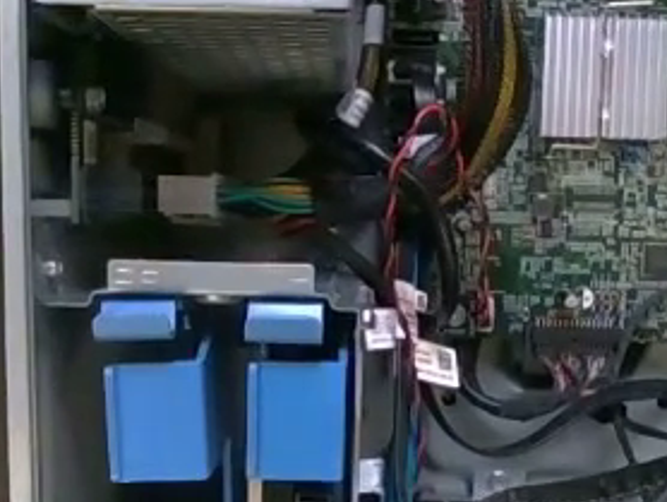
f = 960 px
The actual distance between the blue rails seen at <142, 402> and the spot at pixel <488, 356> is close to 0.17 m.
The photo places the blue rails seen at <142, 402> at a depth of 0.20 m.
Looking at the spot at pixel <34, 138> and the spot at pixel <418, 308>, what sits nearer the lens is the spot at pixel <34, 138>.
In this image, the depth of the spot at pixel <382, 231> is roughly 0.28 m.
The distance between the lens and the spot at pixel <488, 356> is 0.35 m.
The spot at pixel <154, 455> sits 0.20 m from the camera.
